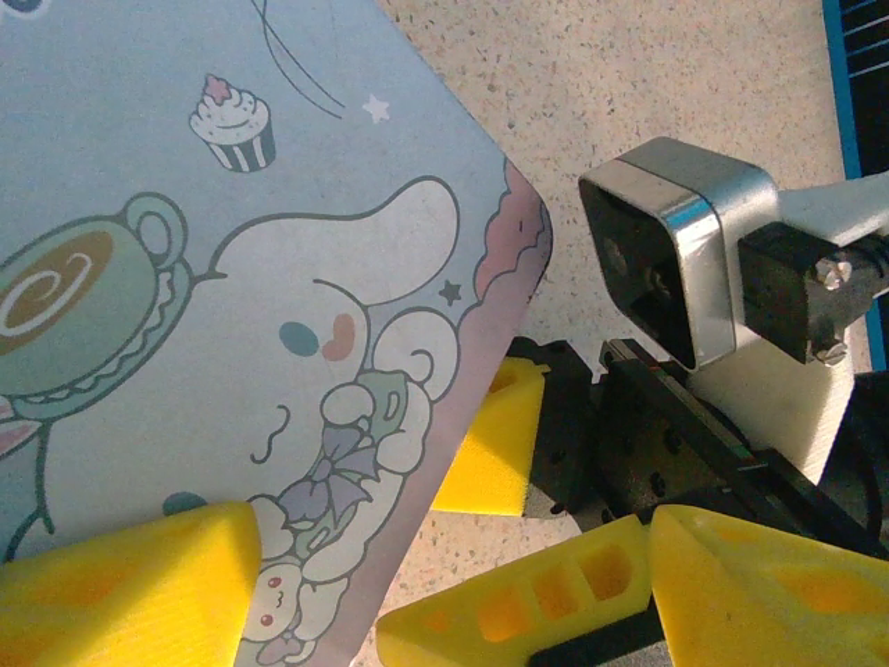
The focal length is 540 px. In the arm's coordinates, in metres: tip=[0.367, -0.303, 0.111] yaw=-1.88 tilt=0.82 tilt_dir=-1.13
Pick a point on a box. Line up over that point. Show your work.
Box: at (209, 280)
Going straight down, the gripper lands at: (382, 502)
Offset right in the picture ~ -0.035 m
Offset up in the picture ~ 0.042 m
Picture right, in the arm's axes = (cos(yaw), sin(yaw)) = (cos(-1.88), sin(-1.88)) = (-0.304, -0.953)
Picture up, in the arm's axes = (-sin(yaw), cos(yaw)) = (0.953, -0.304)
Move = offset right * picture right + offset up * picture up = -0.035 * (-0.304, -0.953) + 0.042 * (0.953, -0.304) = (0.051, 0.021) m
Target = tip + move = (0.367, -0.303) + (0.051, 0.021) = (0.418, -0.282) m
Length of the move = sqrt(0.051**2 + 0.021**2) = 0.055 m
Lined up already (within 0.02 m)? 0.055 >= 0.02, so no
